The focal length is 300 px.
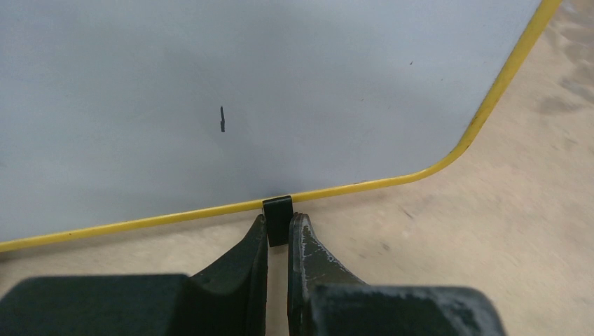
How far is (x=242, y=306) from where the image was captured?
0.050 metres

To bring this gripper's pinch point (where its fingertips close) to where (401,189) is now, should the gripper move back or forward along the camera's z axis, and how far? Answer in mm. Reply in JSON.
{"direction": "forward", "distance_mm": 23}

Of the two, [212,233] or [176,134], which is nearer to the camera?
[176,134]

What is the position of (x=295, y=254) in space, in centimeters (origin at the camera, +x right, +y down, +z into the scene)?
(-0.2, 2.6, 9.3)

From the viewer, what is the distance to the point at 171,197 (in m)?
0.112

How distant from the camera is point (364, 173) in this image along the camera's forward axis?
0.423ft

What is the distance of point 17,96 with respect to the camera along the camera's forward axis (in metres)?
0.072

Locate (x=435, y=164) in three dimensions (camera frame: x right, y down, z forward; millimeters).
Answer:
(60, -3, 135)

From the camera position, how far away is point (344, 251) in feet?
0.521

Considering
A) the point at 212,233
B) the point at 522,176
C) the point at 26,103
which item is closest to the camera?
the point at 26,103

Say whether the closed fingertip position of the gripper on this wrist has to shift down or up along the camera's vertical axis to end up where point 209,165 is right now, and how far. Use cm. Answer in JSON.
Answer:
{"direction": "up", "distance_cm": 2.6}

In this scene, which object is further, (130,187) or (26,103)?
(130,187)

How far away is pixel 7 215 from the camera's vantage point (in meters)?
0.102

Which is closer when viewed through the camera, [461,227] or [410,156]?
[410,156]

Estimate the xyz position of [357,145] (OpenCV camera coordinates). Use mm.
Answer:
(21, -9, 114)

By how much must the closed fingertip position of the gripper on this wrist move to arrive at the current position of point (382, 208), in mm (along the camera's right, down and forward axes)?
(53, -3, 18)

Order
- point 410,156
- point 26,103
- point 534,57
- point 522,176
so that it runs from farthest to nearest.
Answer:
point 534,57 → point 522,176 → point 410,156 → point 26,103

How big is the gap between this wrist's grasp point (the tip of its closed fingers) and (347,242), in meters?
0.037

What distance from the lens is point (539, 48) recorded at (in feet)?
0.676

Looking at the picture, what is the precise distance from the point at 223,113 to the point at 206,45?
0.021 m

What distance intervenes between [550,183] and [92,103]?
229mm

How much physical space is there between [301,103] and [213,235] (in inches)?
3.70

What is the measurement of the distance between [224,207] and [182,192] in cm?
1.9

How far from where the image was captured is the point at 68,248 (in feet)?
0.474

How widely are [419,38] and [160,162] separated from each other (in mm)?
87

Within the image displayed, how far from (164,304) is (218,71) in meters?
0.062

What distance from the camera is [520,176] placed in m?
0.179
